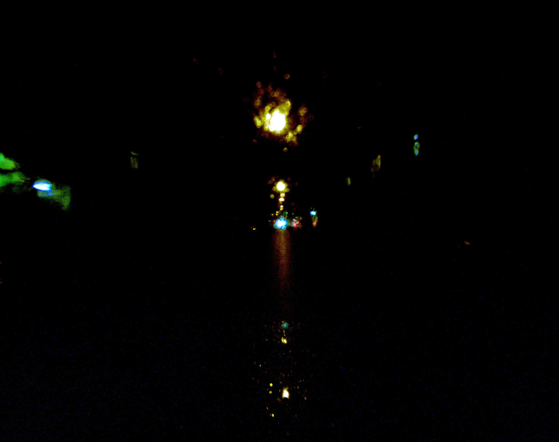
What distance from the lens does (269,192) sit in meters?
56.2

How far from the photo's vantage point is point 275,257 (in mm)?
9669

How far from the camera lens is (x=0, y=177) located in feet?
27.3

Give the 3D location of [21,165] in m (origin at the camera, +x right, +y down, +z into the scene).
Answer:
(-11.82, -2.63, 8.97)

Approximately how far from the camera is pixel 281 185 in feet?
128

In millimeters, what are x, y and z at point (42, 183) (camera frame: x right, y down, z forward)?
(-12006, -2022, 9910)

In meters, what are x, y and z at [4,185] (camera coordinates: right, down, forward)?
(-13.11, -1.80, 9.33)

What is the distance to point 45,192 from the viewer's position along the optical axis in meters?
12.1

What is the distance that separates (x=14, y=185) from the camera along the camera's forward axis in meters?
9.36

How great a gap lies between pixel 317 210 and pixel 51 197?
128 feet

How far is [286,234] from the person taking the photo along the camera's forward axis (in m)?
25.5

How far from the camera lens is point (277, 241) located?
1679 cm

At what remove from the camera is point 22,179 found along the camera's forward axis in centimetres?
897

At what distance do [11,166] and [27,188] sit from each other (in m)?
1.32
